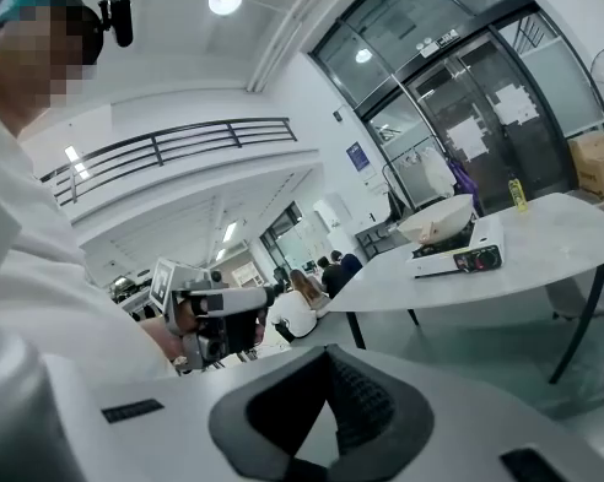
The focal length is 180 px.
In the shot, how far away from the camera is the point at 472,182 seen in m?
1.875

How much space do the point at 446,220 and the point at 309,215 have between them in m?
3.519

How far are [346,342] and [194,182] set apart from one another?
2.730 meters

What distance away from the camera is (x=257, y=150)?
2999 millimetres

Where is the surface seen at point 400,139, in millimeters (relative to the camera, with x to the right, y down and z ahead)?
(1601, -1753, 2677)

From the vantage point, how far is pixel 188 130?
8.694ft

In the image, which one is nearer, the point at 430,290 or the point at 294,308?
the point at 430,290

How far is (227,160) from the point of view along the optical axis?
8.669ft

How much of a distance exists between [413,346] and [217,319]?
4.730 feet

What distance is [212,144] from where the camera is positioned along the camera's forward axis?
109.76 inches

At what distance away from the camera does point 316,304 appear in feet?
8.257

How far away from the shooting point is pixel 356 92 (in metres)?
2.898

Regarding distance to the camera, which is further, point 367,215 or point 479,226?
point 367,215

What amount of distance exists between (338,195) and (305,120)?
1.703 m

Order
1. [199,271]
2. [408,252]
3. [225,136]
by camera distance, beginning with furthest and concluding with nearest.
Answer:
[225,136], [408,252], [199,271]

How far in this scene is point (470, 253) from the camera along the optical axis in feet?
1.321

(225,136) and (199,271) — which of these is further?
(225,136)

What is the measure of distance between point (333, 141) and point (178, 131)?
265.0 centimetres

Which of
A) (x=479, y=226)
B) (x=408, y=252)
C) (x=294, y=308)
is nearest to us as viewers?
(x=479, y=226)

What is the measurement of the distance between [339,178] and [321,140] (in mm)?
844

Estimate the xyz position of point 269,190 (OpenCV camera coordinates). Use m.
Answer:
(-0.803, -1.233, 4.531)

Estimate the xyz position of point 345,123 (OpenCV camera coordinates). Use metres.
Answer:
(0.712, -2.087, 2.951)

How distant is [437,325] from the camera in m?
1.126
